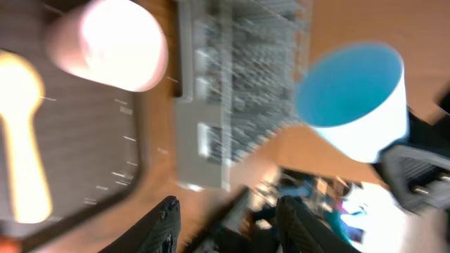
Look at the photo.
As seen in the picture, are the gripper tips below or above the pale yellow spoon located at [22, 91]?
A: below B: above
A
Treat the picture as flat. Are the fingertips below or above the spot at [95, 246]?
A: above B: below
A
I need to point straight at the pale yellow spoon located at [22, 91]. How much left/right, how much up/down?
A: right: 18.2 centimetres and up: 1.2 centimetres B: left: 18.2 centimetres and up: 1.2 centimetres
B
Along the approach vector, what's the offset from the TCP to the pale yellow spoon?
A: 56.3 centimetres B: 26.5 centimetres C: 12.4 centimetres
C
